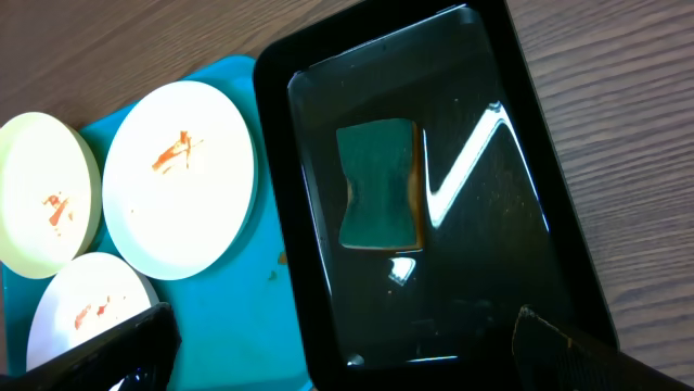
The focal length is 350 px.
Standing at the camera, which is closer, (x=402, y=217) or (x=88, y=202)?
(x=402, y=217)

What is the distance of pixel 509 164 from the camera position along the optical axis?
24.5 centimetres

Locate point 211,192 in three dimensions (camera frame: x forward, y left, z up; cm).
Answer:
(33.3, 12.5, 0.1)

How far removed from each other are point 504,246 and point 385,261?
0.281 feet

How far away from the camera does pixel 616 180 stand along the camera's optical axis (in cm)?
22.2

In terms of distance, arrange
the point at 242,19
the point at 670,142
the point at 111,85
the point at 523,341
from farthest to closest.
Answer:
1. the point at 111,85
2. the point at 242,19
3. the point at 670,142
4. the point at 523,341

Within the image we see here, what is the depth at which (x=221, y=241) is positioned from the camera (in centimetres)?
32.3

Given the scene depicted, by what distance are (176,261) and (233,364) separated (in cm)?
11.2

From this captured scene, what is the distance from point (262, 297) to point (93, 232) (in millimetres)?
218

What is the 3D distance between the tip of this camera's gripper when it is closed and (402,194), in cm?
16.7

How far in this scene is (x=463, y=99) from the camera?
0.849 feet

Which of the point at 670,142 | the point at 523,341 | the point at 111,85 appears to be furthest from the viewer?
the point at 111,85

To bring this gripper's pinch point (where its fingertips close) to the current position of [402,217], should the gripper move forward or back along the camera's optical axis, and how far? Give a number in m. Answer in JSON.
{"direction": "forward", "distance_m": 0.153}

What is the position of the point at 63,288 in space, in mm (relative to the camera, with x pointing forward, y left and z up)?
(383, 309, -104)

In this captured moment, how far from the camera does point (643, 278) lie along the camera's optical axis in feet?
0.701

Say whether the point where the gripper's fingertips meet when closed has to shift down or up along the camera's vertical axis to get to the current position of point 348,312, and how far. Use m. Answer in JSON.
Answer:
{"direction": "down", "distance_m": 0.059}

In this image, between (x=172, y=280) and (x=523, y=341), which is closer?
(x=523, y=341)

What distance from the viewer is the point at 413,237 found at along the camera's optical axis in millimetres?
247

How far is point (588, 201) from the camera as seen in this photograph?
0.745 feet

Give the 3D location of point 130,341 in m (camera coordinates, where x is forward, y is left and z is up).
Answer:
(0.075, 0.046, -0.032)

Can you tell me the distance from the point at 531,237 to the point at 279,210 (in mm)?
178

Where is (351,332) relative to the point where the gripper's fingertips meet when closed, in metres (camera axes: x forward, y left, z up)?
(0.181, -0.006, -0.074)

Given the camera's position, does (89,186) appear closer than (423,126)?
No

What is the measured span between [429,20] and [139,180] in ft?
1.052

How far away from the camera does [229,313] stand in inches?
12.63

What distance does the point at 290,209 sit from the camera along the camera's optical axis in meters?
0.276

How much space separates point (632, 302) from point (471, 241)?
0.100m
